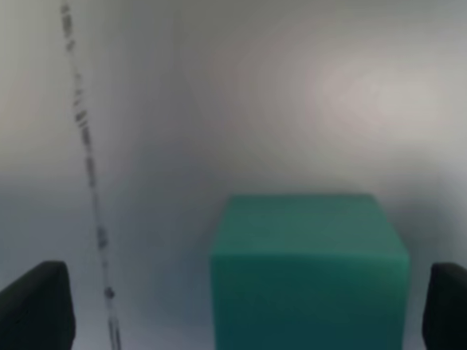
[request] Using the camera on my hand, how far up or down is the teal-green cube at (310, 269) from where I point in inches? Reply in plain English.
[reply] Relative to where the jaws point in the wrist view, the teal-green cube at (310, 269) is 0.7 inches up.
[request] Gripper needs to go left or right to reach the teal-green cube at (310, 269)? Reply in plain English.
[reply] To reach the teal-green cube at (310, 269), the hand has to go right.
